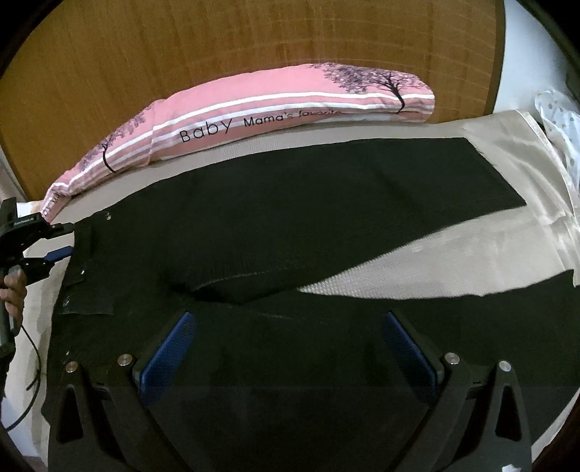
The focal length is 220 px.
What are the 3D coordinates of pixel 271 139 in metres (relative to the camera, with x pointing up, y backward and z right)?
(0.181, -0.344, -0.028)

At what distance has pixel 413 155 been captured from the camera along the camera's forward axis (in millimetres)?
280

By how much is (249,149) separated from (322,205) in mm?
185

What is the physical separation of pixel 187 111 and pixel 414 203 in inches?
14.80

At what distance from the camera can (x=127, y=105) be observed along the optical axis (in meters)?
0.387

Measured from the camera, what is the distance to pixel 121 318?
0.169 m

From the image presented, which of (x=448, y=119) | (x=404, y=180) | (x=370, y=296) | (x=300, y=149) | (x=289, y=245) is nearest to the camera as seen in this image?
(x=370, y=296)

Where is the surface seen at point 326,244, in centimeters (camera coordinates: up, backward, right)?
(0.3, -20.3, 3.5)

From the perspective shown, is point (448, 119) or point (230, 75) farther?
point (448, 119)

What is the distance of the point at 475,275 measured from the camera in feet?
0.556

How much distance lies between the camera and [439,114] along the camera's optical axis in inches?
17.63

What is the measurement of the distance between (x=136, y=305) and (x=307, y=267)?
169 millimetres

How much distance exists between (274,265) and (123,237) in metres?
0.209

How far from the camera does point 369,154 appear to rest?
0.284 meters

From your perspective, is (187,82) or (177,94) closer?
(177,94)

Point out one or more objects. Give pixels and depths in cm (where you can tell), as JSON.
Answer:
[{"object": "pink striped pillow", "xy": [253, 112], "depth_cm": 31.4}, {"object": "beige bed sheet", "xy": [452, 254], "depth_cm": 18.8}, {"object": "wooden headboard", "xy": [181, 47]}]

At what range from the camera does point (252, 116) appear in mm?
317

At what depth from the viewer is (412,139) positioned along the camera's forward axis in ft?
1.012
